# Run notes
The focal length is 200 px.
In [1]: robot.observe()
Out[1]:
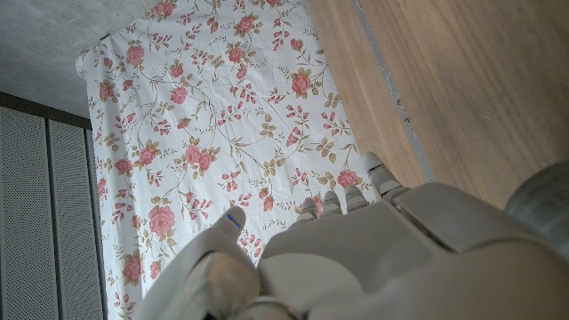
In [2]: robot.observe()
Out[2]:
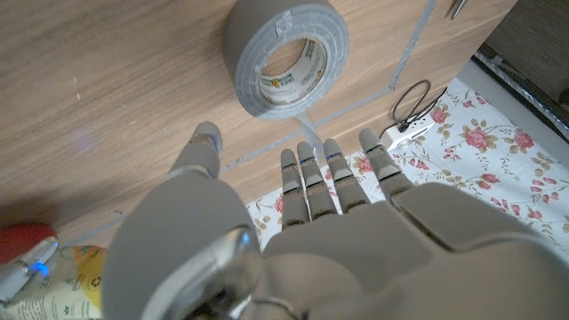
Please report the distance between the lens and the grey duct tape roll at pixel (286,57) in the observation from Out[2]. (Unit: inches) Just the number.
9.9
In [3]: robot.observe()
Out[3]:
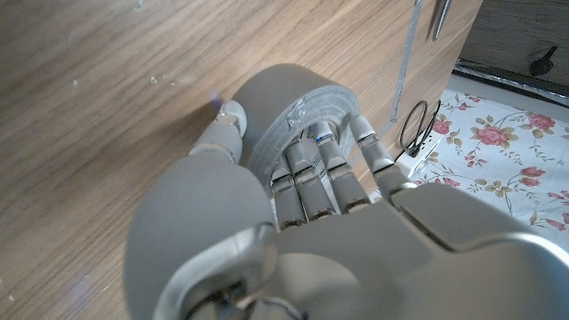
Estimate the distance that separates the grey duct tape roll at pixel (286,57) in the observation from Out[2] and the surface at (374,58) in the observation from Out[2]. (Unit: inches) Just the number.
6.8
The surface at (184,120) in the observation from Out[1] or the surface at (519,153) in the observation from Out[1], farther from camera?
surface at (184,120) in the observation from Out[1]
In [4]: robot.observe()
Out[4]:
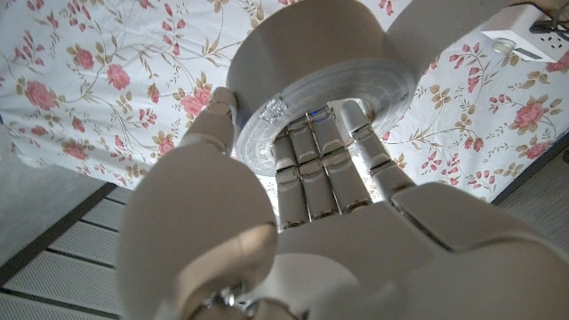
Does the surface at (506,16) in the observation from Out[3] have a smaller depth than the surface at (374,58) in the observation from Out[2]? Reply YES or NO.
NO
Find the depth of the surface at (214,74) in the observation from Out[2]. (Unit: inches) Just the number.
9.4
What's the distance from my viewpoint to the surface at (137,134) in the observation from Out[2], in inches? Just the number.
10.4
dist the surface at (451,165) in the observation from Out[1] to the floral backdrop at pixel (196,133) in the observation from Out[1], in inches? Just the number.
24.0
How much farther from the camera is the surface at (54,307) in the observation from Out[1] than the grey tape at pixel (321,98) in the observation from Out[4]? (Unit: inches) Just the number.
33.8
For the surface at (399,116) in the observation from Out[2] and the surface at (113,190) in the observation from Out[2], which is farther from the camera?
surface at (399,116) in the observation from Out[2]
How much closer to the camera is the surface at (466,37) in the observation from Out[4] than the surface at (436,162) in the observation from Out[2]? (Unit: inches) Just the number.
6.4
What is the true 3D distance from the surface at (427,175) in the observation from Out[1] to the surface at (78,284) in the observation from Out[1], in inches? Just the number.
62.8
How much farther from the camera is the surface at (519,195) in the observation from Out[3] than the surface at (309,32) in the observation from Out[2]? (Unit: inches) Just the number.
11.8
